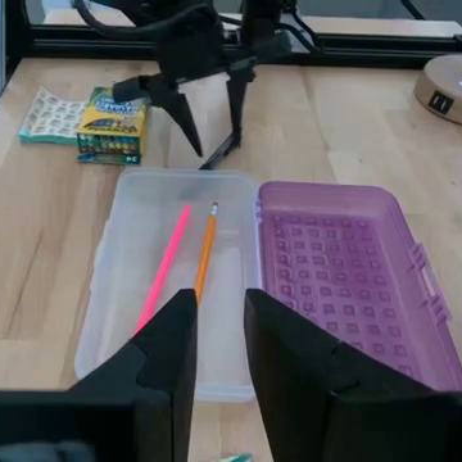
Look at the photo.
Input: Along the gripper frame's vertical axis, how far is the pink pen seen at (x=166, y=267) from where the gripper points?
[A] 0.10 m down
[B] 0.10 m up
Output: [A] 0.10 m down
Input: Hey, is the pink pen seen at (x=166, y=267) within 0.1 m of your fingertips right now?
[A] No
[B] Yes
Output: [A] No
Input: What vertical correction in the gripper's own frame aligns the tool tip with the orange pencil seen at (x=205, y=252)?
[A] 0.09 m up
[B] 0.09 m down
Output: [B] 0.09 m down
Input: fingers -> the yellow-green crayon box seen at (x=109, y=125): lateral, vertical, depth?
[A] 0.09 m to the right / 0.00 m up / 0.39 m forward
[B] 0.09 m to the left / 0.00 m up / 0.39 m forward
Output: [B] 0.09 m to the left / 0.00 m up / 0.39 m forward
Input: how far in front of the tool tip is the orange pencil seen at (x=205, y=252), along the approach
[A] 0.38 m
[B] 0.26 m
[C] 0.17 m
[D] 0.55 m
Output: [B] 0.26 m
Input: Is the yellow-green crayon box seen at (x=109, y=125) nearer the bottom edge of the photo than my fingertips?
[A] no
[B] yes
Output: [A] no
